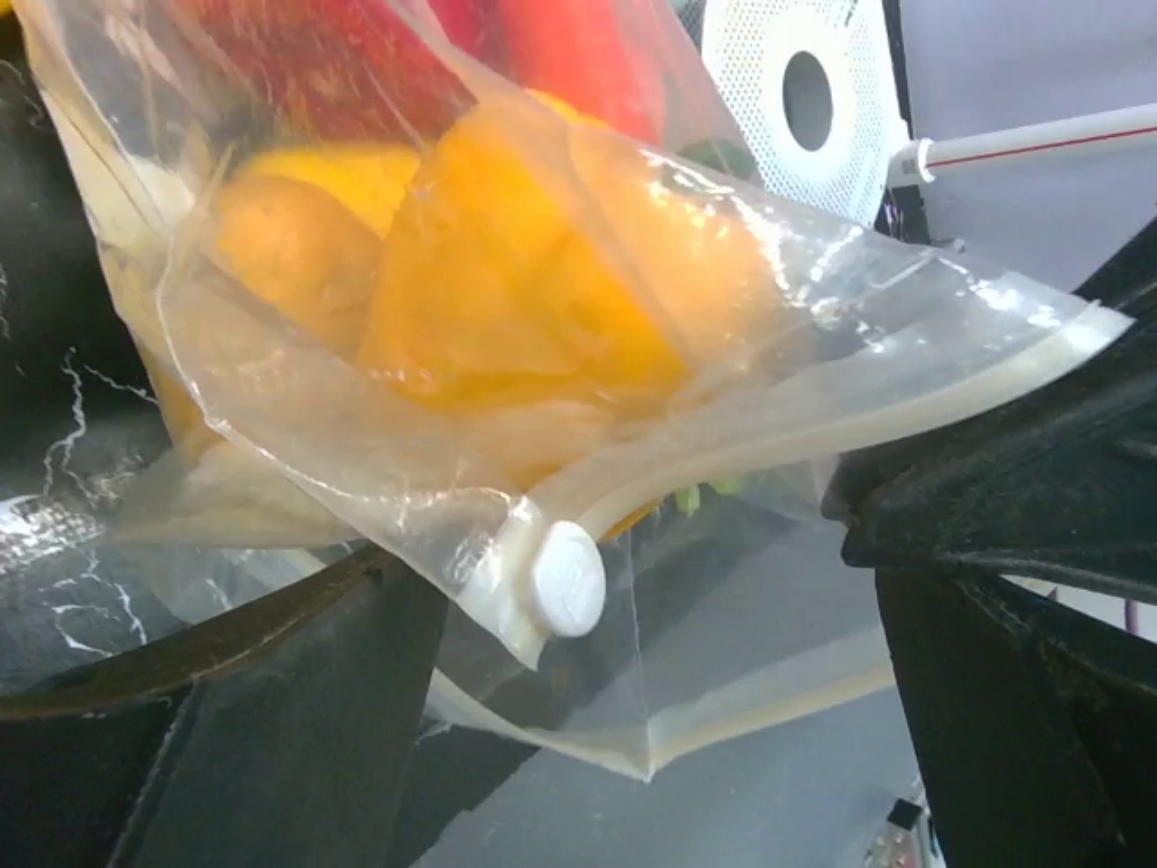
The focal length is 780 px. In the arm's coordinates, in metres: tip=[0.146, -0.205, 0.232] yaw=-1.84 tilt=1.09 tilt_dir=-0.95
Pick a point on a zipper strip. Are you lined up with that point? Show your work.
Zipper strip: at (861, 425)
Going straight down, the gripper lands at: (216, 444)
Gap right in the image ≈ -0.024 m (measured parallel to the ground, though from here the point appears right of the landing spot)
Gap up in the image ≈ 0.026 m
Image right, in the arm's axes = (cos(yaw), sin(yaw)) = (cos(-1.84), sin(-1.84)) = (-0.266, -0.964)
Image up, in the arm's axes = (-sin(yaw), cos(yaw)) = (0.964, -0.266)
Move = gap right · image right + gap up · image up = -0.024 · (-0.266, -0.964) + 0.026 · (0.964, -0.266) = (0.031, 0.016) m
Goal = tip + move = (0.146, -0.205) + (0.031, 0.016) = (0.177, -0.189) m
Distance to move = √(0.031² + 0.016²) = 0.035 m
Lined up (within 0.02 m)? 0.035 ≥ 0.02, so no
